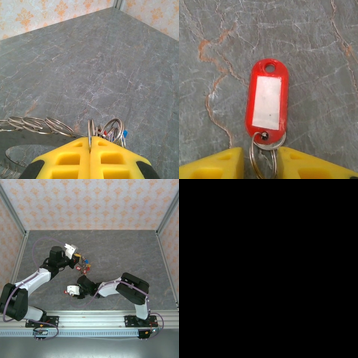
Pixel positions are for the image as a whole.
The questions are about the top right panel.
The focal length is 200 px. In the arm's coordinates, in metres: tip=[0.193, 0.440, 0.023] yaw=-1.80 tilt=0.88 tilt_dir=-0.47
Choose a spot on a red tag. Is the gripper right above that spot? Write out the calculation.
Red tag: at (267, 95)
Spot straight below the gripper: (257, 156)
Gap right in the picture ~ 0.003 m
Gap up in the picture ~ 0.031 m
Picture right, in the arm's axes = (cos(yaw), sin(yaw)) = (cos(-1.80), sin(-1.80)) = (-0.227, -0.974)
Picture up, in the arm's axes = (-sin(yaw), cos(yaw)) = (0.974, -0.227)
Move = gap right * picture right + gap up * picture up = 0.003 * (-0.227, -0.974) + 0.031 * (0.974, -0.227) = (0.030, -0.010) m
Goal = tip + move = (0.193, 0.440) + (0.030, -0.010) = (0.223, 0.430) m
Length of the move = sqrt(0.030**2 + (-0.010)**2) = 0.032 m
Lined up (within 0.02 m)? 0.032 >= 0.02, so no
